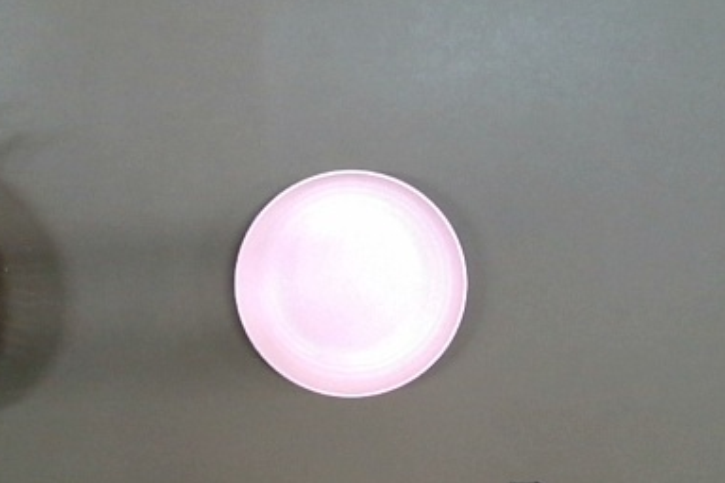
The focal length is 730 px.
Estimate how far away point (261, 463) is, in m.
0.67
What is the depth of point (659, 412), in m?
0.65
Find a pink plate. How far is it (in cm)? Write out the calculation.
Position in the image: (350, 266)
Endpoints: (270, 203), (431, 364)
Size in pixels = √((431 − 270)² + (364 − 203)²) = 228 px
Real size ≈ 19.5 cm
Depth = focal length × real size / size in pixels = 730 × 19.5 / 228 = 62.4 cm
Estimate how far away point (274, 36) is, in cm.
61.2
